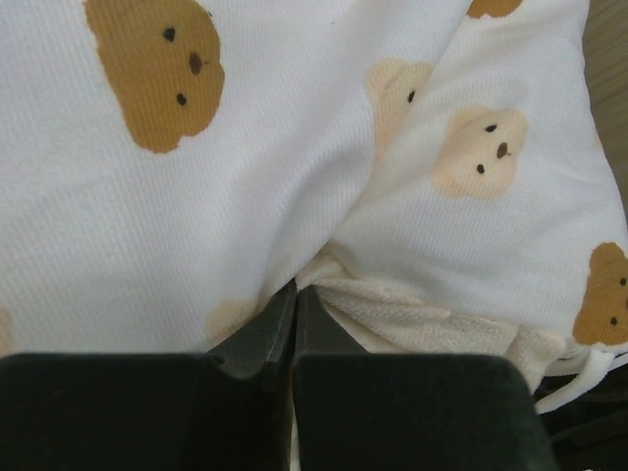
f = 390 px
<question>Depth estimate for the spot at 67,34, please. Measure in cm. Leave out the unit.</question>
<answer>9.2</answer>
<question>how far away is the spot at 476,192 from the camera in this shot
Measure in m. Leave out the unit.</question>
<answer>0.139</answer>
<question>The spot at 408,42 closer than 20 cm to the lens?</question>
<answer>Yes.</answer>
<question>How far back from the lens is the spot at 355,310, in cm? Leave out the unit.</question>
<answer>14.6</answer>
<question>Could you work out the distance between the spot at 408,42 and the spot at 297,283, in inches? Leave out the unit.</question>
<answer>3.6</answer>
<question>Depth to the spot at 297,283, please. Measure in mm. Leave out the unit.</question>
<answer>134</answer>
